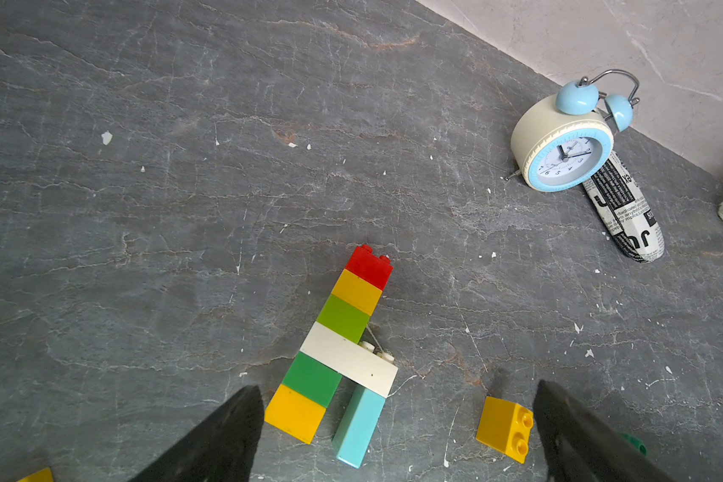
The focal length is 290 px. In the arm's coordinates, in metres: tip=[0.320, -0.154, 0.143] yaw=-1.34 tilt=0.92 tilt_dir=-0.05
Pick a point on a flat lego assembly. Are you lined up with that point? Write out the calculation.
Flat lego assembly: at (346, 334)
Spot straight below the gripper: (340, 387)
Gap right in the picture ≈ -0.003 m
Gap up in the picture ≈ 0.031 m
Picture right, in the arm's axes = (cos(yaw), sin(yaw)) = (cos(-1.34), sin(-1.34)) = (0.229, -0.973)
Picture up, in the arm's axes = (-sin(yaw), cos(yaw)) = (0.973, 0.229)
Move = gap right × picture right + gap up × picture up = -0.003 × (0.229, -0.973) + 0.031 × (0.973, 0.229) = (0.029, 0.010) m
New position = tip + move = (0.320, -0.154) + (0.029, 0.010) = (0.349, -0.144) m
Length of the move = √(0.029² + 0.010²) = 0.031 m
Lined up (within 0.02 m)? 0.031 ≥ 0.02, so no
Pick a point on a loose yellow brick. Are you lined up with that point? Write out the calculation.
Loose yellow brick: at (505, 429)
Spot straight below the gripper: (340, 387)
Gap right in the picture ≈ 0.113 m
Gap up in the picture ≈ -0.027 m
Picture right, in the arm's axes = (cos(yaw), sin(yaw)) = (cos(-1.34), sin(-1.34)) = (0.229, -0.973)
Picture up, in the arm's axes = (-sin(yaw), cos(yaw)) = (0.973, 0.229)
Move = gap right × picture right + gap up × picture up = 0.113 × (0.229, -0.973) + (-0.027) × (0.973, 0.229) = (0.000, -0.116) m
New position = tip + move = (0.320, -0.154) + (0.000, -0.116) = (0.320, -0.270) m
Length of the move = √(0.000² + (-0.116)²) = 0.116 m
Lined up (within 0.02 m)? 0.116 ≥ 0.02, so no
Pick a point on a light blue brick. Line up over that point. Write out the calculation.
Light blue brick: at (359, 426)
Spot straight below the gripper: (340, 387)
Gap right in the picture ≈ 0.008 m
Gap up in the picture ≈ -0.019 m
Picture right, in the arm's axes = (cos(yaw), sin(yaw)) = (cos(-1.34), sin(-1.34)) = (0.229, -0.973)
Picture up, in the arm's axes = (-sin(yaw), cos(yaw)) = (0.973, 0.229)
Move = gap right × picture right + gap up × picture up = 0.008 × (0.229, -0.973) + (-0.019) × (0.973, 0.229) = (-0.017, -0.012) m
New position = tip + move = (0.320, -0.154) + (-0.017, -0.012) = (0.303, -0.166) m
Length of the move = √((-0.017)² + (-0.012)²) = 0.021 m
Lined up before moving (within 0.02 m)? 0.021 ≥ 0.02, so no
